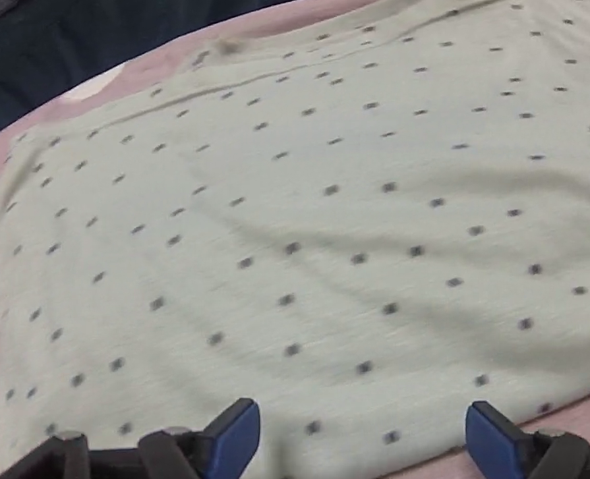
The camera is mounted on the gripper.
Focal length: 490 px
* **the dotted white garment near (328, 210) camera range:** 22.2 centimetres
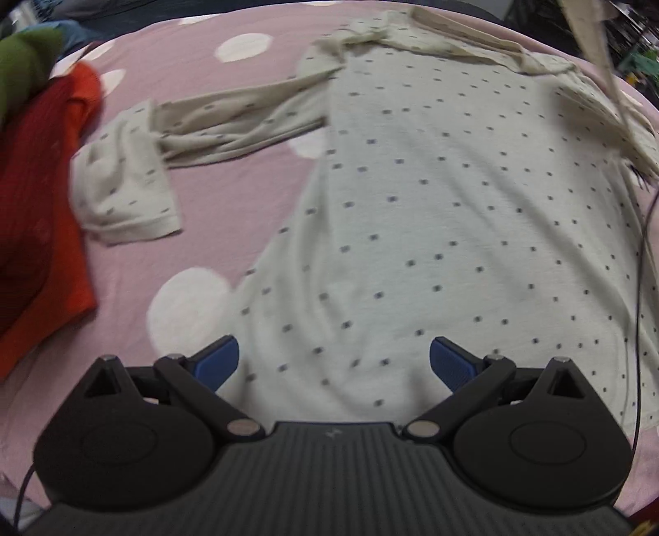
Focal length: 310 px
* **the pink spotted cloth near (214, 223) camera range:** 21.7 centimetres
